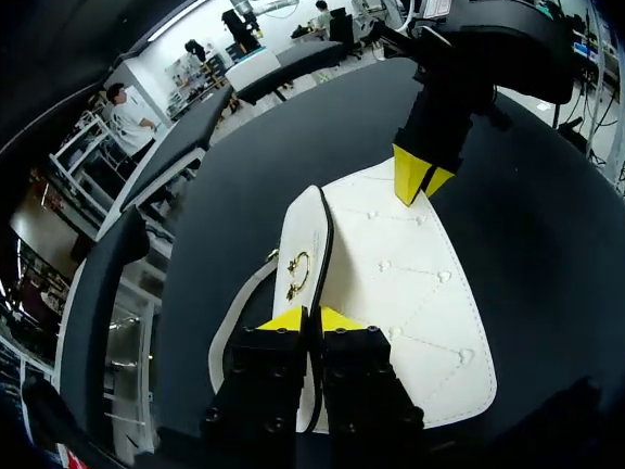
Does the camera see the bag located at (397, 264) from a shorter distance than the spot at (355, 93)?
Yep
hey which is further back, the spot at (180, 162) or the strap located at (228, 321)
The spot at (180, 162)
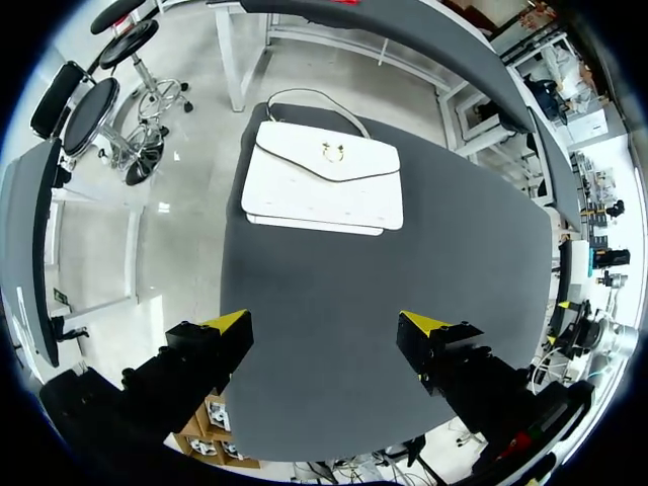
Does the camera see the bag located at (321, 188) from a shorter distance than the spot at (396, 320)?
Yep
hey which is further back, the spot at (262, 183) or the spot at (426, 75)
The spot at (426, 75)
